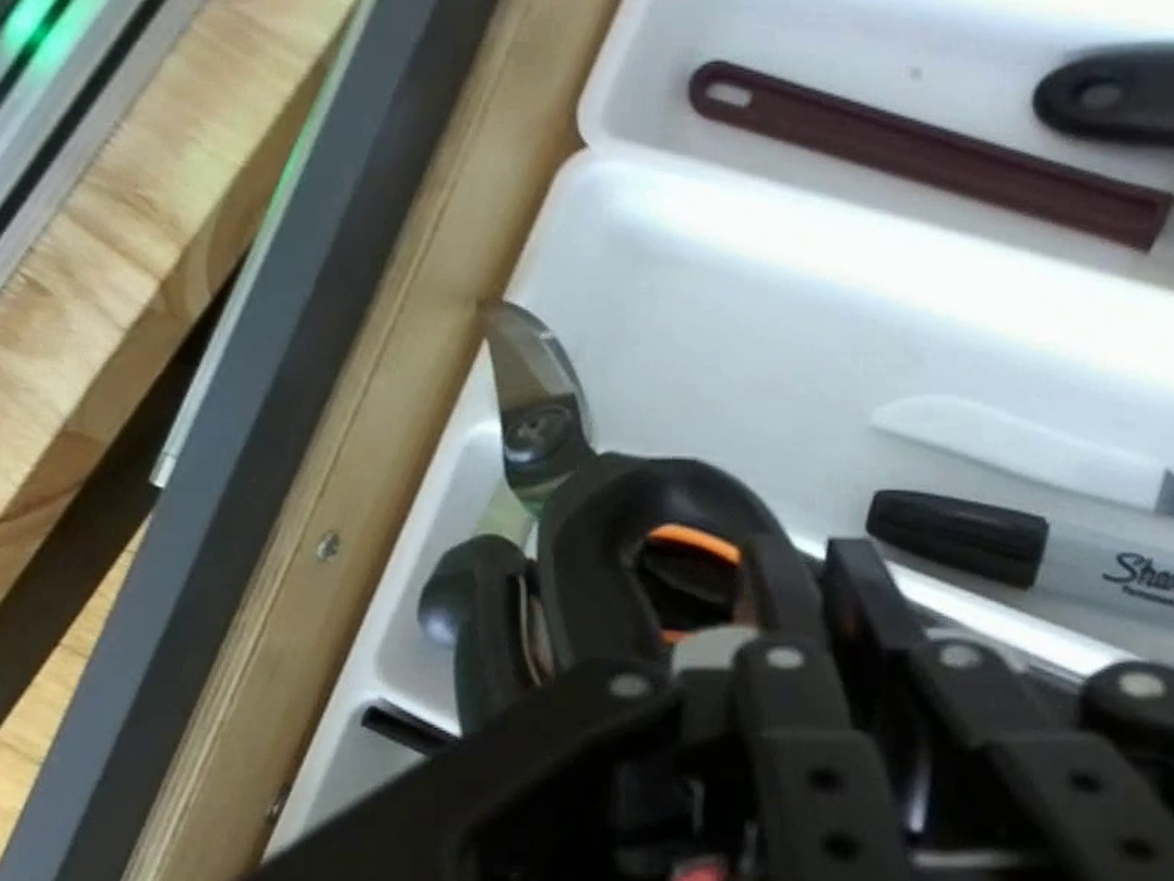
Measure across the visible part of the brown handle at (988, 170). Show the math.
Physical span ≈ 15.5 cm
Edges: (690, 80), (1163, 224)
Span in the image = sqrt((1163 - 690)^2 + (224 - 80)^2) = 494 px
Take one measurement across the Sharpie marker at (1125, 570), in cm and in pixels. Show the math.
Physical span ≈ 2.1 cm
Edges: (1115, 612), (1134, 540)
Span in the image = sqrt((1134 - 1115)^2 + (612 - 540)^2) = 74 px
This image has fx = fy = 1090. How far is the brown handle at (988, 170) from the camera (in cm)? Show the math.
Depth = focal length * physical span / span in the image = 1090 * 15.5 / 494 = 34.2 cm
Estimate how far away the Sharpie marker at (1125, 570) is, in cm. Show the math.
Depth = focal length * physical span / span in the image = 1090 * 2.1 / 74 = 30.9 cm
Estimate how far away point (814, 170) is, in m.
0.368
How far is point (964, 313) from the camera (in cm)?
33.5
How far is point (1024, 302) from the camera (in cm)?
31.7
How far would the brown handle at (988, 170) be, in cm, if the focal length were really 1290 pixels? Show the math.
Depth = focal length * physical span / span in the image = 1290 * 15.5 / 494 = 40.5 cm
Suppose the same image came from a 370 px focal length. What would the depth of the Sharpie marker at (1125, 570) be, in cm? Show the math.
Depth = focal length * physical span / span in the image = 370 * 2.1 / 74 = 10.5 cm
